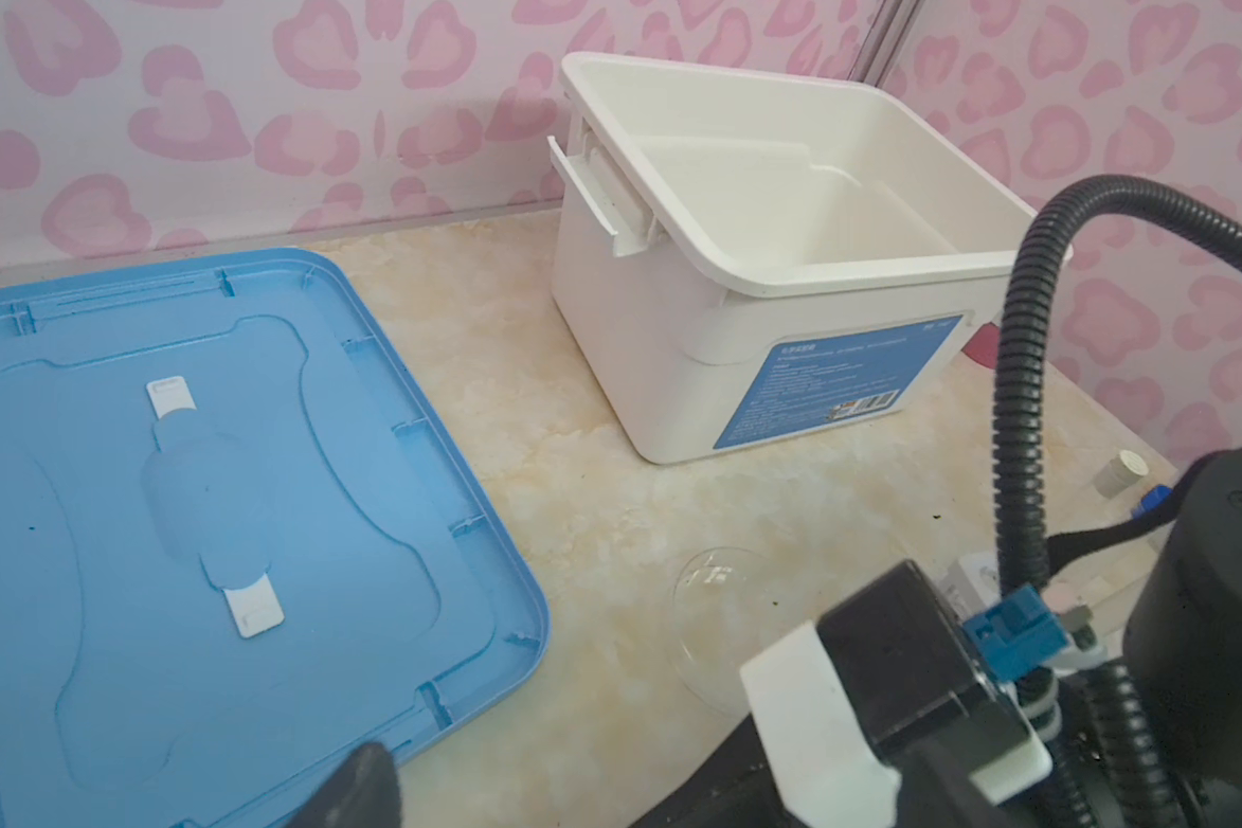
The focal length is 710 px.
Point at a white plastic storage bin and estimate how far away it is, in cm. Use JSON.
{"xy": [832, 194], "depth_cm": 65.8}
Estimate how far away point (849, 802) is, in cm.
13.7
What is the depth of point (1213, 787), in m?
0.185
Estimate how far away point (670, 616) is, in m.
0.409
